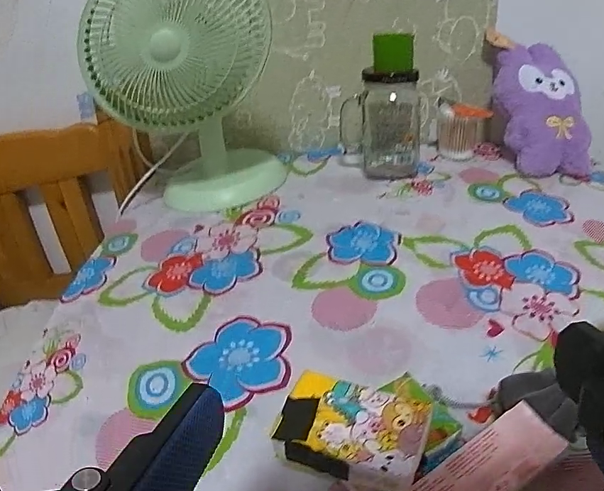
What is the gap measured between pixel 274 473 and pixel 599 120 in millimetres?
760

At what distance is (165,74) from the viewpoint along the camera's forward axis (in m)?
0.412

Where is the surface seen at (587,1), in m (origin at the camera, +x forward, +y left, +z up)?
(0.520, -0.437, 0.416)

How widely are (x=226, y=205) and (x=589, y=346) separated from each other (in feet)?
1.613

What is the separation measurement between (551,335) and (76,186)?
74.0 cm

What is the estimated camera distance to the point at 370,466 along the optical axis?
0.591 feet

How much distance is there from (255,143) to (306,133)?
0.084 m

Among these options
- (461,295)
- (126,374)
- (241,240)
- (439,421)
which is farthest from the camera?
(241,240)

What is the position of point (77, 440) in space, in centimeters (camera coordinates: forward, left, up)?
(26.5, 17.1, -13.4)

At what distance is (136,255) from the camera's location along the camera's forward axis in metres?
0.473

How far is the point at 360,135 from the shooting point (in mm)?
662

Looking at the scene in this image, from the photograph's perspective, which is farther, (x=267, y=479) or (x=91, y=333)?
(x=91, y=333)

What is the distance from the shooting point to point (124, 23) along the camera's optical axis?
1.259 ft

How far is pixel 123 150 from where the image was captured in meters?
0.652

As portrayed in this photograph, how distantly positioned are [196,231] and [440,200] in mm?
287

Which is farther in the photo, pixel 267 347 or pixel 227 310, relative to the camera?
pixel 227 310

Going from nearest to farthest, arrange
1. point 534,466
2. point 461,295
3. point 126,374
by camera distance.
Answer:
point 534,466 → point 126,374 → point 461,295

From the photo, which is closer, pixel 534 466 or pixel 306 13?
pixel 534 466

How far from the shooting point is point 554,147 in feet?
1.668

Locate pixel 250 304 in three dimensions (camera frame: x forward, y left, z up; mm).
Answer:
(375, 46, -50)

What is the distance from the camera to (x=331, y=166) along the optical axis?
621 mm

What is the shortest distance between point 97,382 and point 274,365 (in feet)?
0.486

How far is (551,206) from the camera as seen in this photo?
458 mm
